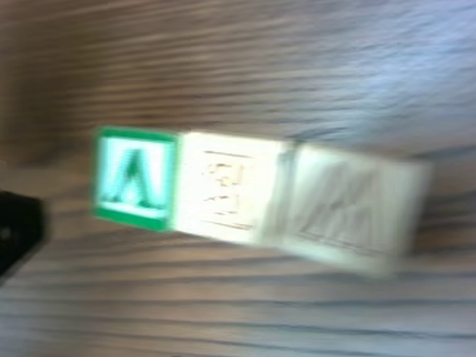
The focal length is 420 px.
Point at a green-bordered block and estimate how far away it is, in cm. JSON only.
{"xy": [134, 151], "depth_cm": 12.8}
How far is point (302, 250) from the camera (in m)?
0.111
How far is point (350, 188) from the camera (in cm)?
10.4
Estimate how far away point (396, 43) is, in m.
0.120
